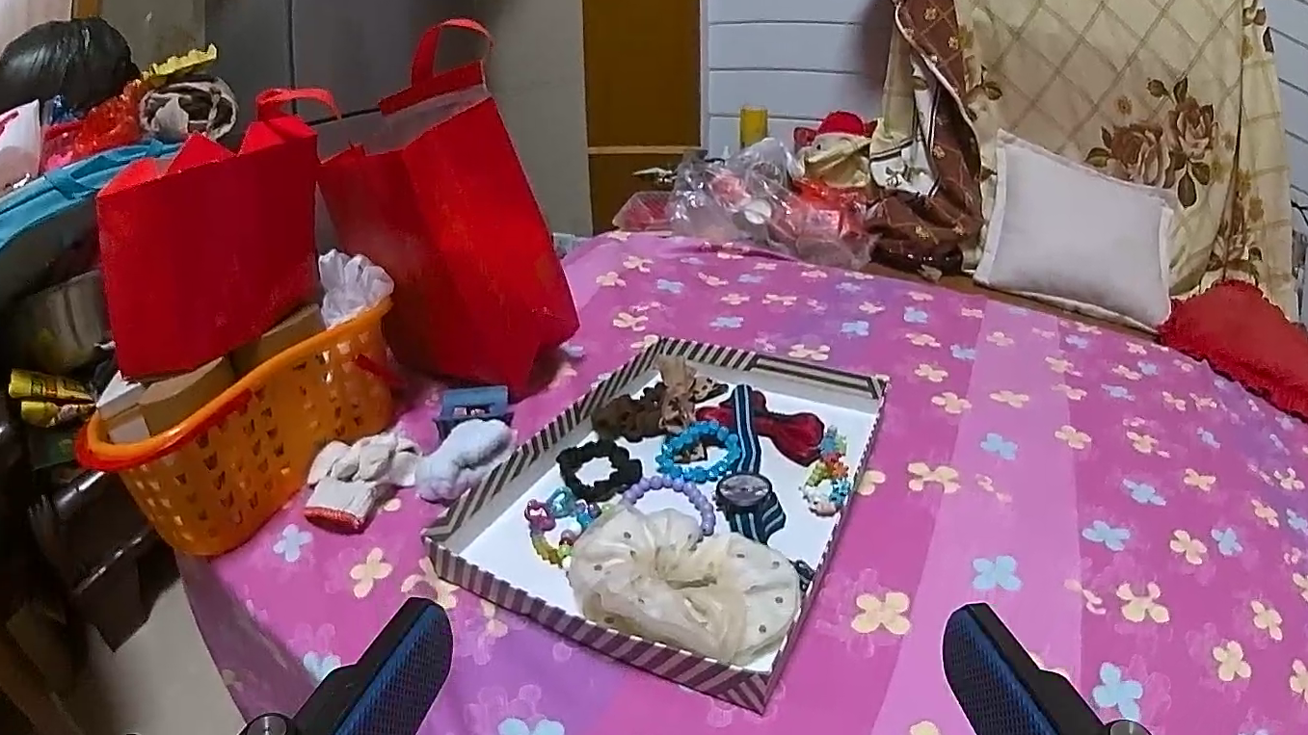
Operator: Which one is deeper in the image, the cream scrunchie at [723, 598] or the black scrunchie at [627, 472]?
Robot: It's the black scrunchie.
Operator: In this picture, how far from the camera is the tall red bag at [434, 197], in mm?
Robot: Roughly 392 millimeters.
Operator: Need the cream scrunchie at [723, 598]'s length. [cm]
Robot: Maybe 12.7 centimeters.
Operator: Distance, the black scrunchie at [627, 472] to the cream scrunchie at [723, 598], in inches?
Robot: 5.9 inches or so.
